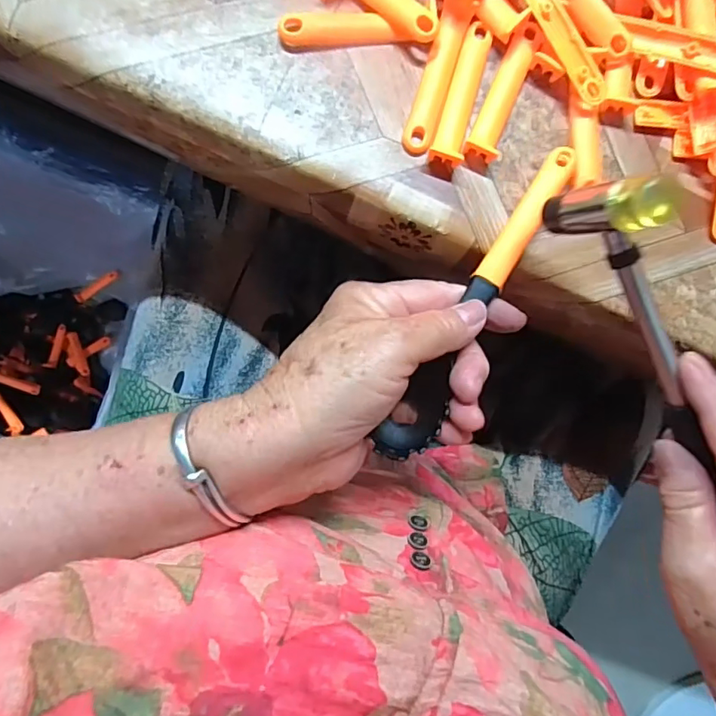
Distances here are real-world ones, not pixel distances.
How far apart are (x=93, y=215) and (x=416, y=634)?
56.0 cm

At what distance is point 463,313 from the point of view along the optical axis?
9.54 inches

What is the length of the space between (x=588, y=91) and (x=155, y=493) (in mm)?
273

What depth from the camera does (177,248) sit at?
1.292ft

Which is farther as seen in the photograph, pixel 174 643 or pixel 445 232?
pixel 445 232

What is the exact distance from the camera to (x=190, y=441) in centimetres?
20.7

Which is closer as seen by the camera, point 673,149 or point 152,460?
point 152,460

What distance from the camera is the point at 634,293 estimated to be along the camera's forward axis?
0.209 m

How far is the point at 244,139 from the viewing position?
0.818 feet

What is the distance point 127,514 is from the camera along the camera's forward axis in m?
0.206

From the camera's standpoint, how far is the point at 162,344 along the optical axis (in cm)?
39.2

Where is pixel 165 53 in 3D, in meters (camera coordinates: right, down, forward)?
(-0.092, -0.145, 0.245)

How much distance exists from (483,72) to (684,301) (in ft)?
0.515

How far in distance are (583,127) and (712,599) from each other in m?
0.225

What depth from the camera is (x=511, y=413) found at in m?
0.441

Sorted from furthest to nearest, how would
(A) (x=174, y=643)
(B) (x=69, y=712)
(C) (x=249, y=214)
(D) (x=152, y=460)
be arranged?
(C) (x=249, y=214), (D) (x=152, y=460), (A) (x=174, y=643), (B) (x=69, y=712)

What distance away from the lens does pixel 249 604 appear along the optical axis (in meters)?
0.192

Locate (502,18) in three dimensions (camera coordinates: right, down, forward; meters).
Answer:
(0.072, -0.169, 0.253)

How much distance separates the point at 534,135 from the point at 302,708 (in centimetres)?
27.1

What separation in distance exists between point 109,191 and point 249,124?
34.6 centimetres

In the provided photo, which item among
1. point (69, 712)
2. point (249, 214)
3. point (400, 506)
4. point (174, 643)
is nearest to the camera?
point (69, 712)

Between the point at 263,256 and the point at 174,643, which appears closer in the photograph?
the point at 174,643

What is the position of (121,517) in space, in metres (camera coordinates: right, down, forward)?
(-0.093, 0.063, 0.206)
